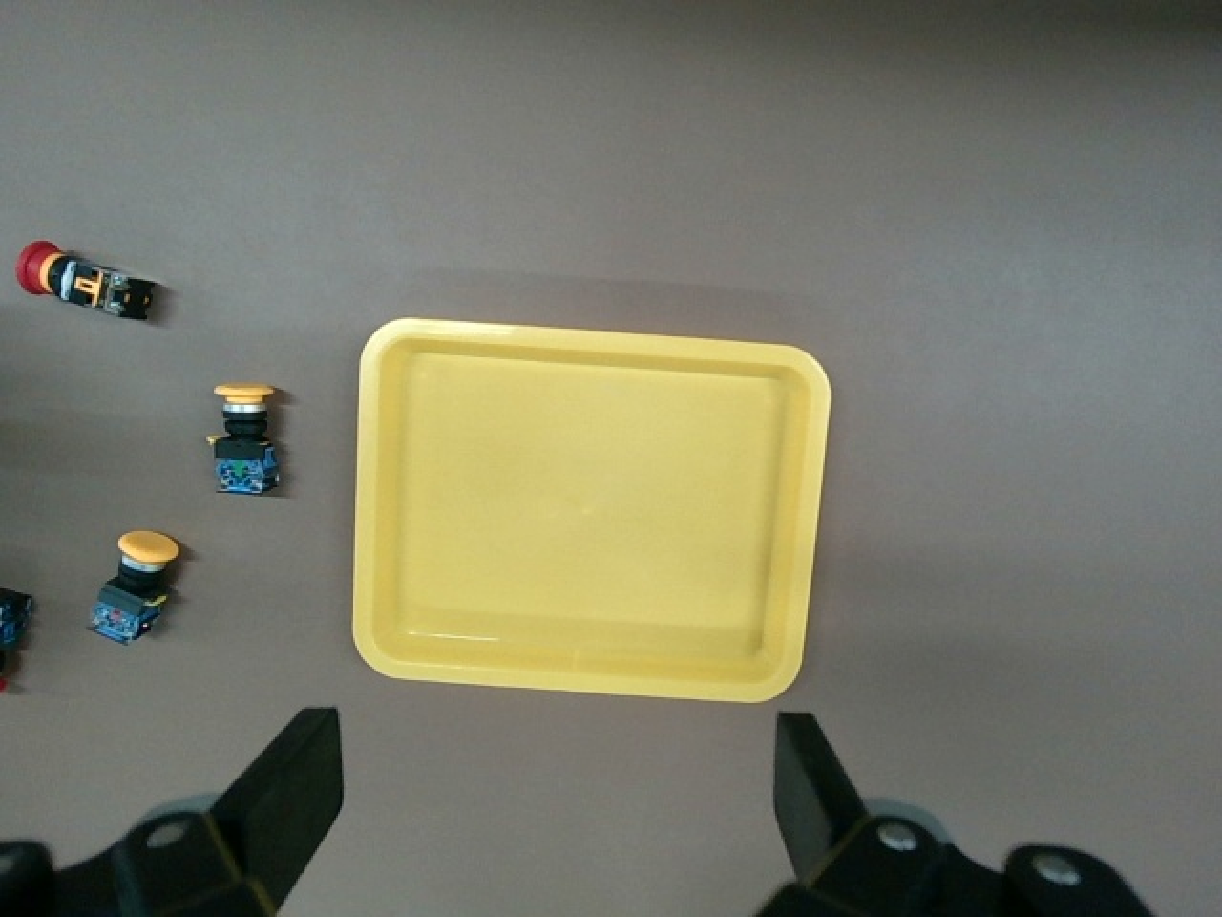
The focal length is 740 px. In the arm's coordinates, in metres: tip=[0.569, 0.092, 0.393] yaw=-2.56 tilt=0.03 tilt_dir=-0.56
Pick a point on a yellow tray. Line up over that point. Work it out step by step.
Yellow tray: pixel (594, 509)
Going straight down, the gripper lands at: (602, 493)
Gap right in the image ≈ -0.007 m
Gap up in the image ≈ -0.012 m
Image right, in the arm's axes = (cos(yaw), sin(yaw)) = (cos(-2.56), sin(-2.56)) = (-0.836, -0.549)
Image up, in the arm's axes = (-sin(yaw), cos(yaw)) = (0.549, -0.836)
Move = gap right × image right + gap up × image up = -0.007 × (-0.836, -0.549) + (-0.012) × (0.549, -0.836) = (-0.001, 0.014) m
New position = tip + move = (0.569, 0.092) + (-0.001, 0.014) = (0.568, 0.106) m
Length of the move = √((-0.001)² + 0.014²) = 0.014 m
Lined up already (within 0.02 m)? 0.014 < 0.02, so yes
